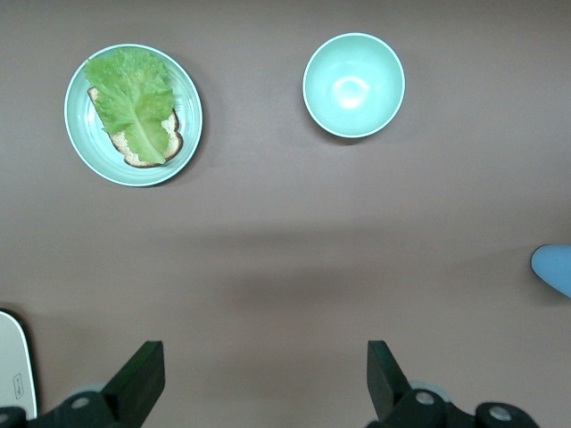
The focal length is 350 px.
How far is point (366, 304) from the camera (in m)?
0.557
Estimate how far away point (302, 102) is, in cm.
51.5
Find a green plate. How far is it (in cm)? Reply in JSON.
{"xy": [90, 140], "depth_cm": 51.4}
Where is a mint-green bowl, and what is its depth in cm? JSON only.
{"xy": [353, 78], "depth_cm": 50.0}
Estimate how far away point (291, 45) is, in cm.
50.3
